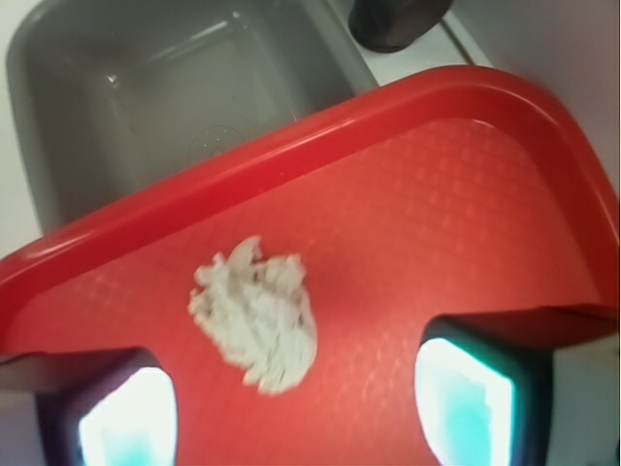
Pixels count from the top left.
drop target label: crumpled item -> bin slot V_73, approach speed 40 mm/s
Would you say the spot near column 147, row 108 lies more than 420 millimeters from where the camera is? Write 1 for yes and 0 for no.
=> 0
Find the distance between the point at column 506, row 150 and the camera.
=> ~127 millimeters.
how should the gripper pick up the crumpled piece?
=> Close gently around the middle of it and lift slowly, since it looks soft and could tear.
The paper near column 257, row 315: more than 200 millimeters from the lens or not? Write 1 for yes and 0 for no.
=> 0
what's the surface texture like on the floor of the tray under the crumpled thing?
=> It has a raised, bumpy textured pattern.
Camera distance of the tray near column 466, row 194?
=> ~125 millimeters.
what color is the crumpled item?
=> It's white, or slightly off-white.
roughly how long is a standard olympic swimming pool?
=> 50 metres
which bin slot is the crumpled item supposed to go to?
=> It should go to bin slot V_73.
